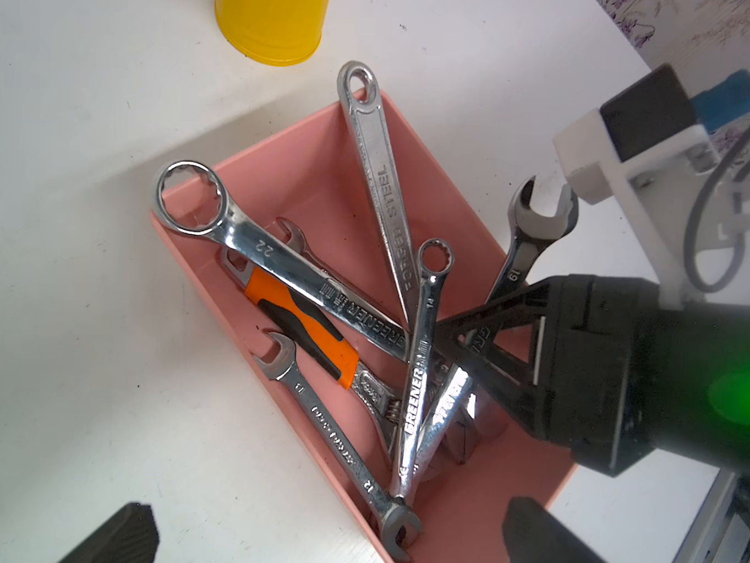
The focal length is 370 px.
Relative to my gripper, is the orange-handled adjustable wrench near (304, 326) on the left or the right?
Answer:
Left.
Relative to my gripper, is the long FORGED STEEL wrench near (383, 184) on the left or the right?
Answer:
Right.
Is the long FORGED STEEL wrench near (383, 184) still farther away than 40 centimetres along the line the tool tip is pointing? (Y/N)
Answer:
N.
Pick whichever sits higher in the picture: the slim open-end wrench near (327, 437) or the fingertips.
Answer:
In the picture, the slim open-end wrench near (327, 437) appears higher than the fingertips.
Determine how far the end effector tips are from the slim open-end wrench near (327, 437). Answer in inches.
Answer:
~6 inches.
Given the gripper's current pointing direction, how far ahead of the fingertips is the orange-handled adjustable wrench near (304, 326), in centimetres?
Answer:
~15 centimetres.
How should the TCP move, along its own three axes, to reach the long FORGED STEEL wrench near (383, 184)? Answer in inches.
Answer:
Right 1 inch; up 2 inches; forward 7 inches.
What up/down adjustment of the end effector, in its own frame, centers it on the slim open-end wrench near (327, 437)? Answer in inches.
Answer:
Shift 4 inches down.
